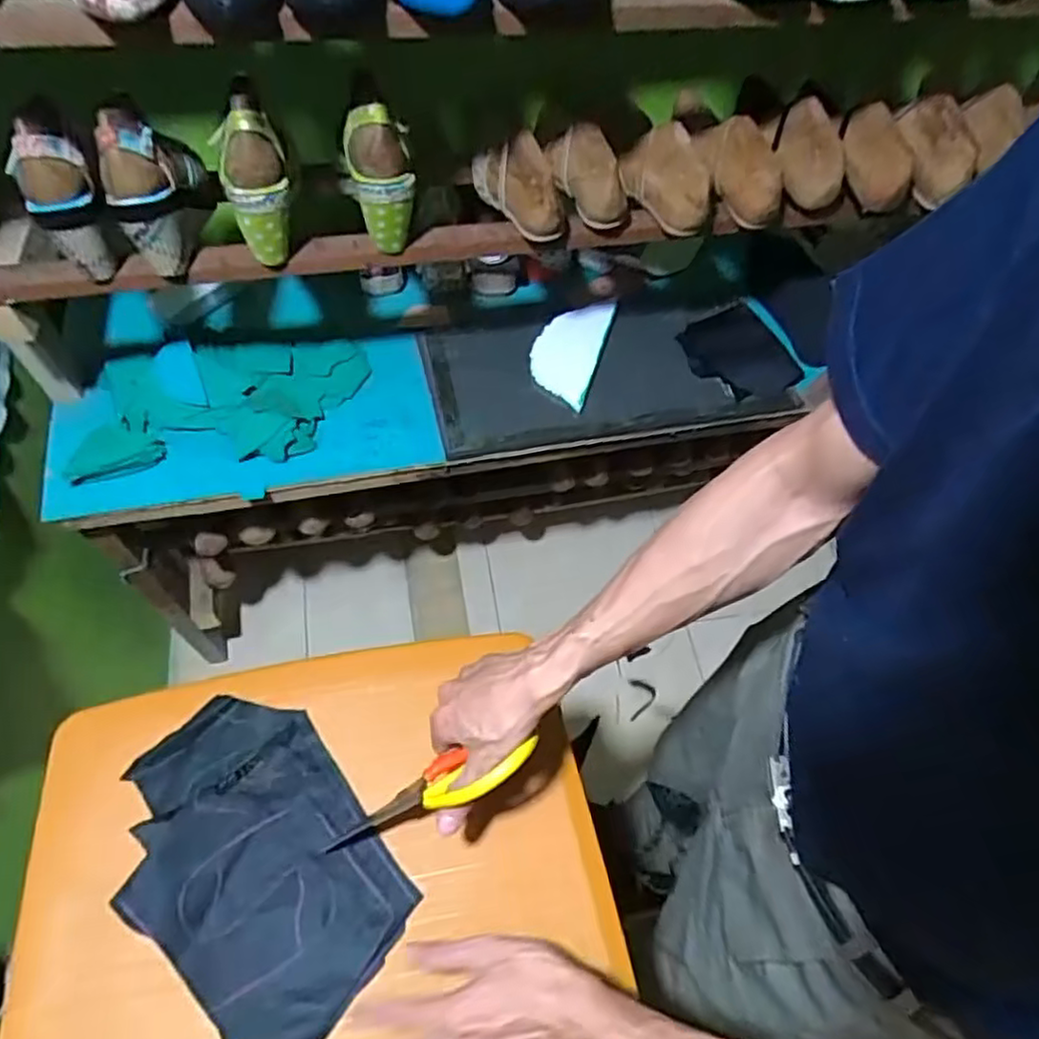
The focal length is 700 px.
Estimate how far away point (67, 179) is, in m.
0.648
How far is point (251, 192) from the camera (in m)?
0.685
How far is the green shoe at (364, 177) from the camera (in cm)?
74.1
